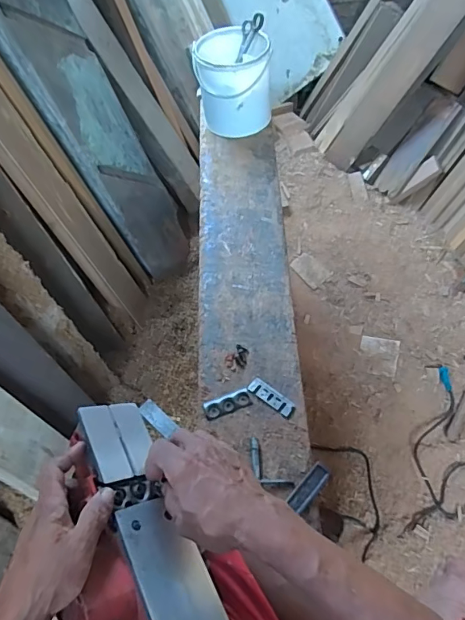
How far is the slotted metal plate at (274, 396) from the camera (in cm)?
74.4
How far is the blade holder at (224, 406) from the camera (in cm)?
74.5
